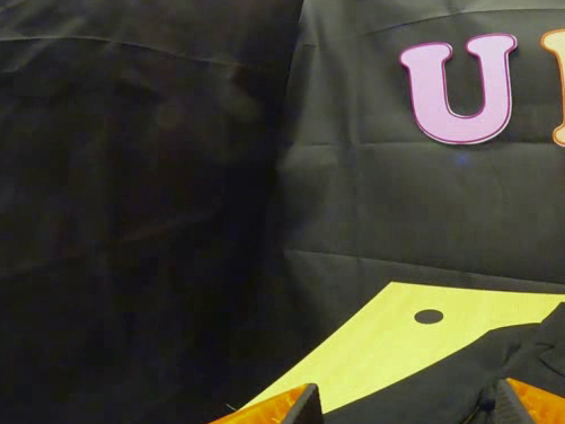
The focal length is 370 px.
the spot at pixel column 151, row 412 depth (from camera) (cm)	58
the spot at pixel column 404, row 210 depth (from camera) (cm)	86
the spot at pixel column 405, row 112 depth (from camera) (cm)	83
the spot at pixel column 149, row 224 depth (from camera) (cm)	66
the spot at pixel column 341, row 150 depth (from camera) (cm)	97
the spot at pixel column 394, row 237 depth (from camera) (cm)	89
